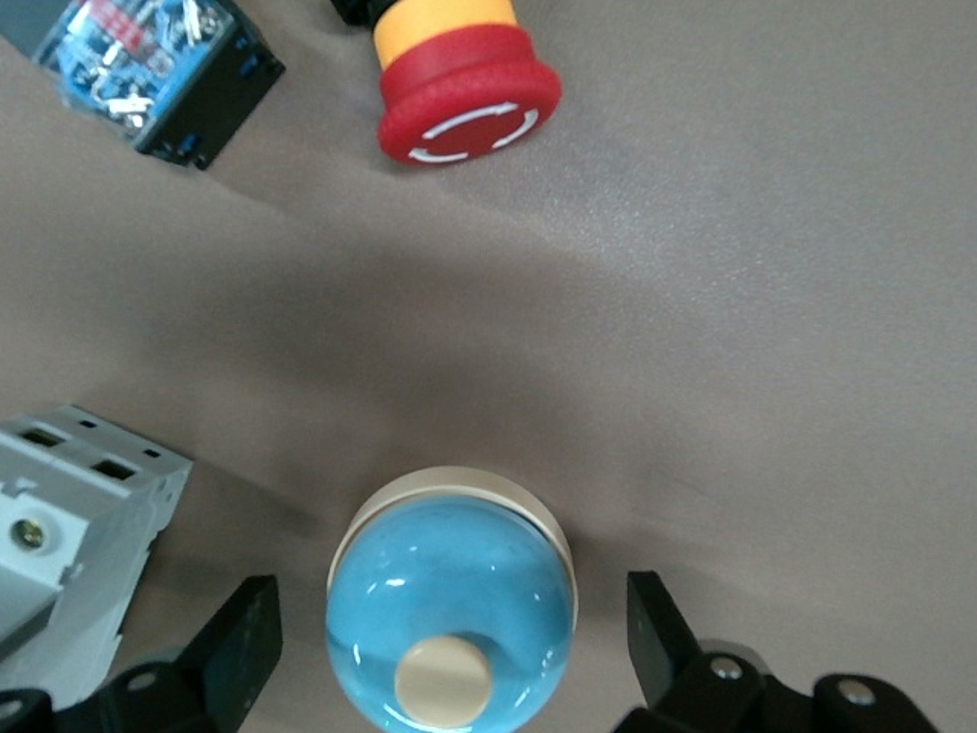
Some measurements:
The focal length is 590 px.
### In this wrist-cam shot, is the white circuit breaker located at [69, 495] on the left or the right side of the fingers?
left

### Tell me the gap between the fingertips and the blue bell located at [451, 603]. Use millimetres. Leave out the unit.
44

